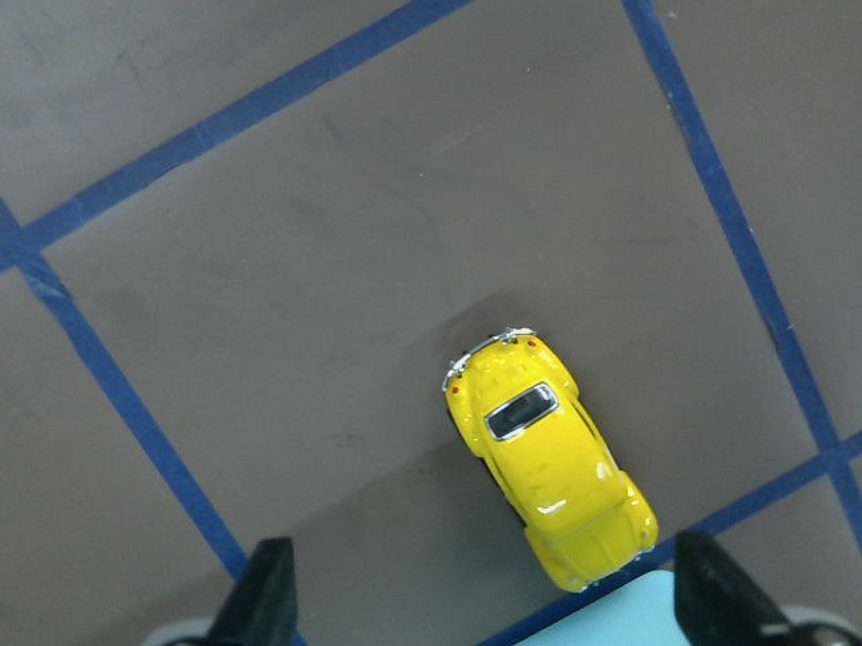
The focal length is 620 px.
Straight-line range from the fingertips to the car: 0.068m.
